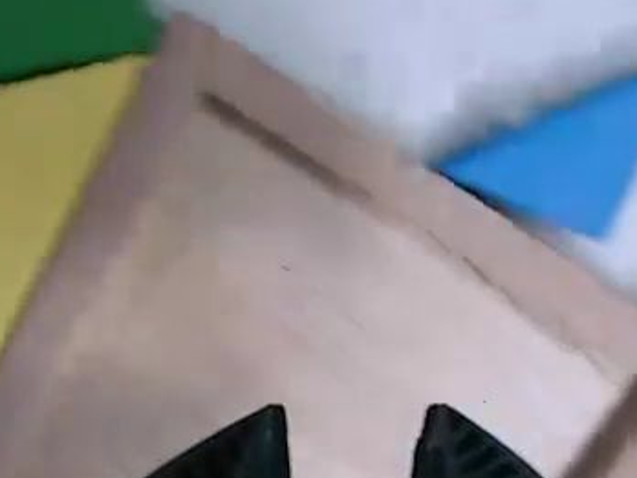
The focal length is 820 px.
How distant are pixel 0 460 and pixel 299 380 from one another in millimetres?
61

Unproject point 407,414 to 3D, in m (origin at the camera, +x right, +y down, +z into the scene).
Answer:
(0.018, 0.035, 0.163)

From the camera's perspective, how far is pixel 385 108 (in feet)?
0.509

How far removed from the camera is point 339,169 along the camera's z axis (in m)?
0.148

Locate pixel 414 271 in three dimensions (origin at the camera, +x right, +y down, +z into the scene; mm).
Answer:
(18, 6, 157)

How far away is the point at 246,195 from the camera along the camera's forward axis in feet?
0.509

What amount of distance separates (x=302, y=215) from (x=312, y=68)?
0.087ft

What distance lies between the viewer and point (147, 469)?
16.4cm

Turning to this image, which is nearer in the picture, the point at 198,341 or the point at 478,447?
the point at 478,447

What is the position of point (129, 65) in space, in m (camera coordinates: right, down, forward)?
(-0.034, -0.031, 0.151)

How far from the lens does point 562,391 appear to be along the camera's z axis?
6.41 inches

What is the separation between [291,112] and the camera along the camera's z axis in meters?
0.147

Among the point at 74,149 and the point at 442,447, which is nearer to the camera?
the point at 442,447

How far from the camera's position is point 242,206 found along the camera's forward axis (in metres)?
0.156

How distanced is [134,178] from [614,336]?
0.303ft

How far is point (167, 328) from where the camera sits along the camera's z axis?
160 millimetres

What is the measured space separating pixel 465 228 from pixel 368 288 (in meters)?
0.022

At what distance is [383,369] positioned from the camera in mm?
161

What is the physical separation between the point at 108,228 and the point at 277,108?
0.037m

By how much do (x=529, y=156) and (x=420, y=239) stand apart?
0.079ft

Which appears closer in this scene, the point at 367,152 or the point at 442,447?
the point at 442,447
